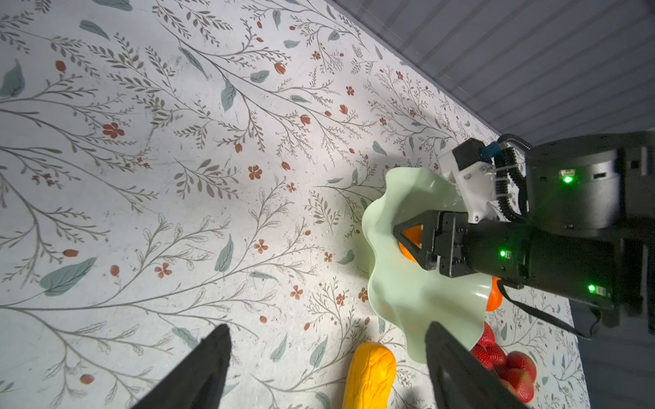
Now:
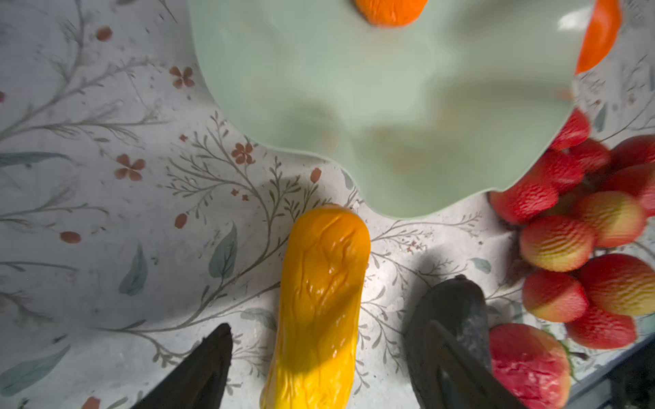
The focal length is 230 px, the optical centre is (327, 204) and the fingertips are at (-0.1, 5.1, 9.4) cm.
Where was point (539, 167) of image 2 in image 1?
[472, 353]
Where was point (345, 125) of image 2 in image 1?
[388, 300]
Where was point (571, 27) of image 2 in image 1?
[481, 295]
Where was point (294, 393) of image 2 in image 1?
out of view
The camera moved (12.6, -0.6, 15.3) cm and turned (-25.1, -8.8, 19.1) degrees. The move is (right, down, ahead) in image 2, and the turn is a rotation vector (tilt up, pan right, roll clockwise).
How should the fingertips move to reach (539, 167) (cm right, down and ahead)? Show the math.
Same point in image 1: (472, 353)
Lens distortion: small, but non-square pixels can throw off triangulation
Depth ~ 18.4 cm
Right of the camera ~ 17.0 cm
Down from the camera ~ -2.8 cm
From the fingertips = (right, down, depth) - fingertips = (17.0, -2.8, 18.4) - (-0.1, 5.1, 9.4) = (17.1, -7.9, 9.0) cm
Would the fingertips close on that exact spot? no
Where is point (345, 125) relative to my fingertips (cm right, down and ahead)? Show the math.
Same point in image 1: (388, 300)
Lens distortion: small
Corrected for the turn = (388, 300) rotated by (25.1, 8.8, -19.1) degrees = (434, 168)
Parallax in x = 434 - 345 = 89 px
Pixels from centre = 434 - 327 = 107 px
Depth = (focal length * move right - pixels from centre * move ahead) / parallax = (230 * 12.6 - 107 * 15.3) / 89 = (2898 - 1637.1) / 89 = 1260.9 / 89 = 14.2 cm
Right of the camera ~ 1.1 cm
Down from the camera ~ -4.6 cm
From the fingertips = (right, down, depth) - fingertips = (1.1, -4.6, 14.2) - (-0.1, 5.1, 9.4) = (1.2, -9.7, 4.8) cm
Would the fingertips close on that exact spot? no
